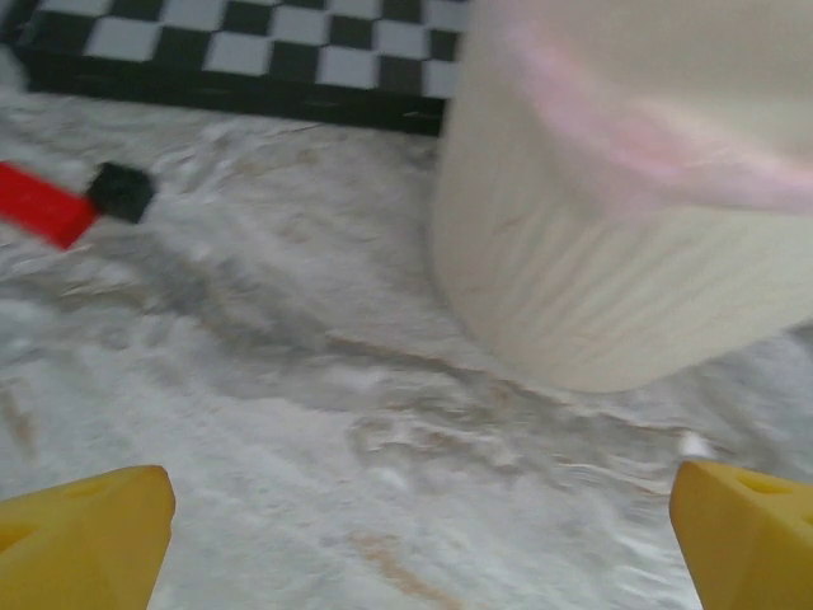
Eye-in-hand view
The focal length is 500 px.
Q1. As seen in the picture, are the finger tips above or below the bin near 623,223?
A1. below

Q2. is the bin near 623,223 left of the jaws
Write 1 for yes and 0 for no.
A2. 0

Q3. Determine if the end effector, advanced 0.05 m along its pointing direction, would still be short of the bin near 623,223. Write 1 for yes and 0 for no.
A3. 1

